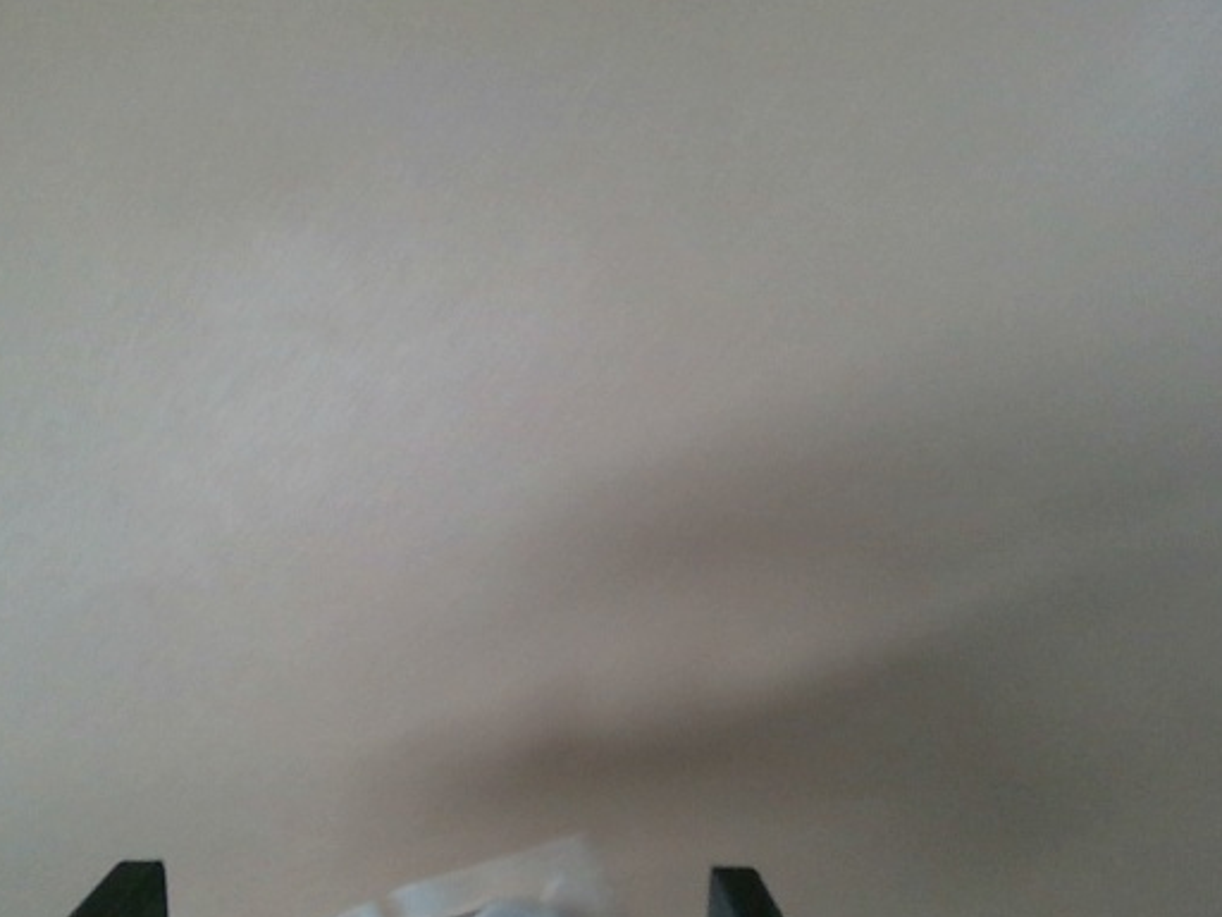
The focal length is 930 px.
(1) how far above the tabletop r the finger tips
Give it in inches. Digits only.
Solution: 3.4
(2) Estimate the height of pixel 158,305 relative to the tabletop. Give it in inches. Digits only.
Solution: 0.0
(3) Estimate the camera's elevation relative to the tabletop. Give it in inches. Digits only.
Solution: 9.4
